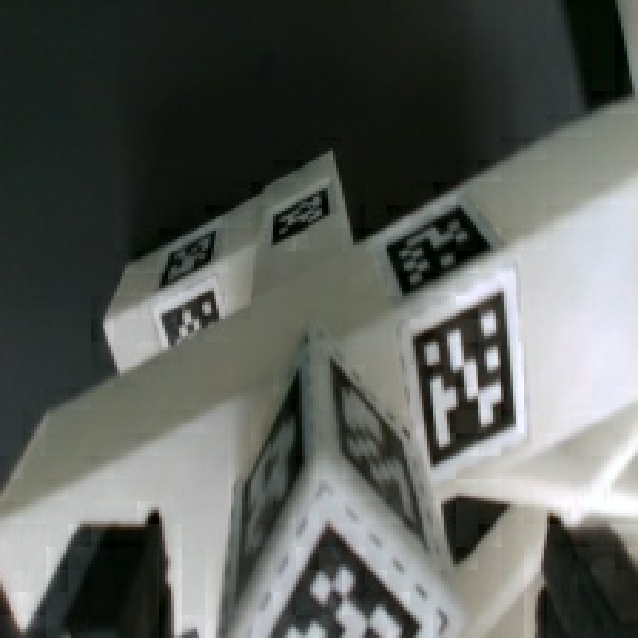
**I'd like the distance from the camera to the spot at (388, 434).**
88 millimeters or so.

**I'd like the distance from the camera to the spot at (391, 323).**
93 millimeters or so.

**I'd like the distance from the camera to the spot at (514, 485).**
108 millimeters or so.

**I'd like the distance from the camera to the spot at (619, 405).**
100 millimeters or so.

